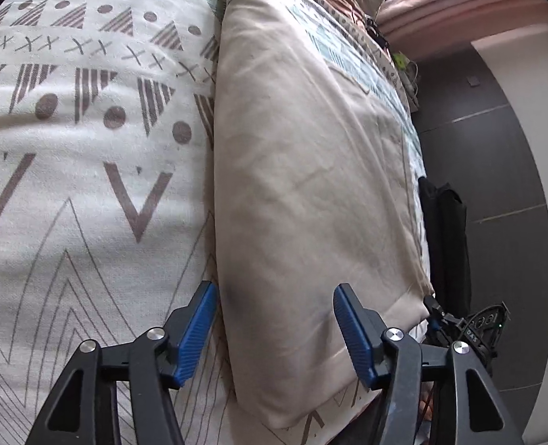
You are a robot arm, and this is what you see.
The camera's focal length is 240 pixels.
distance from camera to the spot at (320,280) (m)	0.124
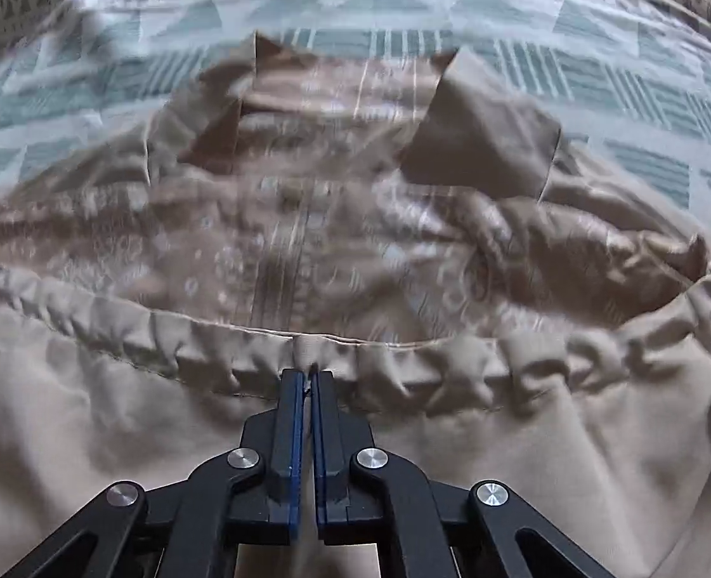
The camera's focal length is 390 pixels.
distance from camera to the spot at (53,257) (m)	0.150
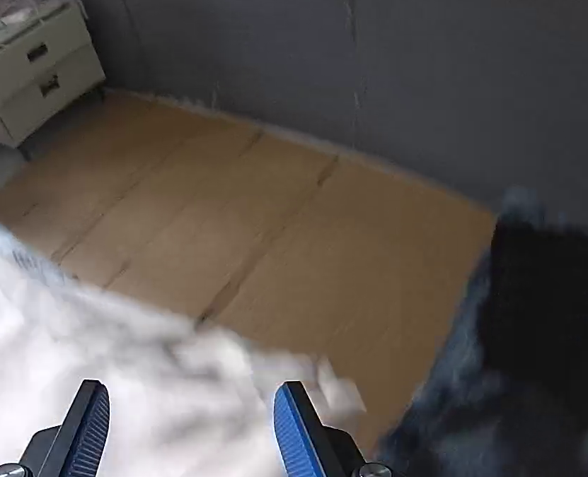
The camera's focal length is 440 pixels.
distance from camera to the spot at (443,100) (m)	1.005
